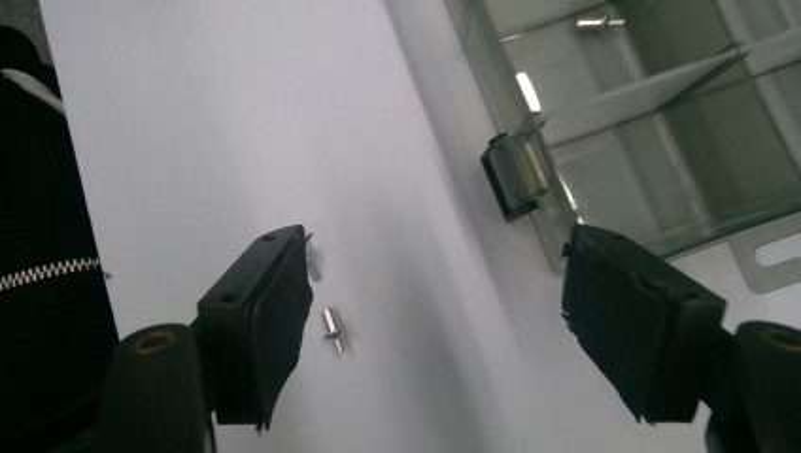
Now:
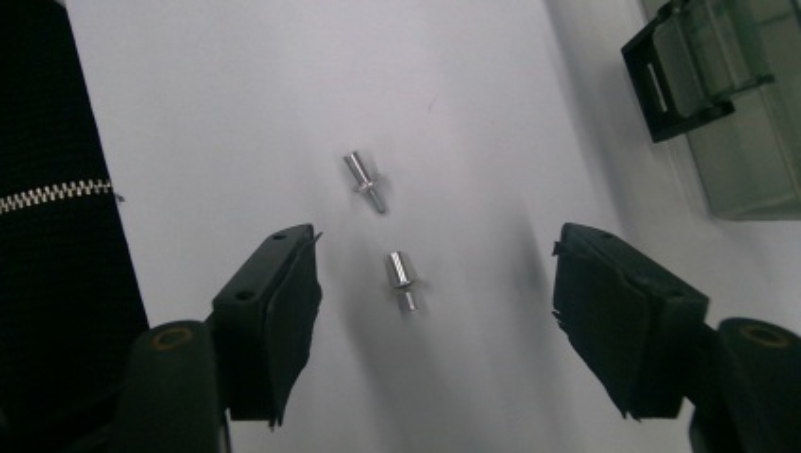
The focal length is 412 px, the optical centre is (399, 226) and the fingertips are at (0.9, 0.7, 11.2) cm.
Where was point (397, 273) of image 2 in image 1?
[328, 325]
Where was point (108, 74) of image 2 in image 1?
[101, 176]
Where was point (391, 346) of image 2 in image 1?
[326, 383]
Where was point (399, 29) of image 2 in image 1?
[326, 143]
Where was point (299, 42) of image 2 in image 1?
[252, 154]
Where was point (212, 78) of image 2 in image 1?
[184, 181]
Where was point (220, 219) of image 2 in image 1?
[189, 290]
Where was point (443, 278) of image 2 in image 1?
[364, 328]
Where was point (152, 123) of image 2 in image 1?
[136, 214]
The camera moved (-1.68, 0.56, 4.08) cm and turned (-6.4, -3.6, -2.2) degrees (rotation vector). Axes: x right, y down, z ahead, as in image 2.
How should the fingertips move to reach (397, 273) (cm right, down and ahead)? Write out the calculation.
Same point in image 1: (328, 325)
Lens distortion: small
Without the rotation = (328, 325) rotated by (6.4, 3.6, 2.2) degrees = (353, 275)
Parallax in x = 353 - 397 = -44 px
Pixels from centre = 353 - 399 = -46 px
Depth = (focal length · move right - pixels from centre · move ahead) / parallax = (412 · (-1.68) - (-46) · 4.08) / (-44) = (-692.16 - (-187.68)) / (-44) = -504.48 / (-44) = 11.5 cm
Right of the camera = (x - centre x) · depth / focal length = (397 - 399) · 11.5 / 412 = -0.1 cm
Down from the camera = (y - centre y) · depth / focal length = (273 - 226) · 11.5 / 412 = 1.3 cm
Offset = (right, down, depth) - fingertips = (-0.1, 1.3, 11.5) - (0.9, 0.7, 11.2) = (-1.0, 0.6, 0.3) cm
Between the fingers? yes
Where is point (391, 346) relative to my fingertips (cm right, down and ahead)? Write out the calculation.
Same point in image 1: (326, 383)
Lens distortion: small
Without the rotation = (326, 383) rotated by (6.4, 3.6, 2.2) degrees = (350, 329)
Parallax in x = 350 - 391 = -41 px
Pixels from centre = 350 - 399 = -49 px
Depth = (focal length · move right - pixels from centre · move ahead) / parallax = (412 · (-1.68) - (-49) · 4.08) / (-41) = (-692.16 - (-199.92)) / (-41) = -492.24 / (-41) = 12.0 cm
Right of the camera = (x - centre x) · depth / focal length = (391 - 399) · 12.0 / 412 = -0.2 cm
Down from the camera = (y - centre y) · depth / focal length = (346 - 226) · 12.0 / 412 = 3.5 cm
Offset = (right, down, depth) - fingertips = (-0.2, 3.5, 12.0) - (0.9, 0.7, 11.2) = (-1.1, 2.8, 0.8) cm
Between the fingers? no
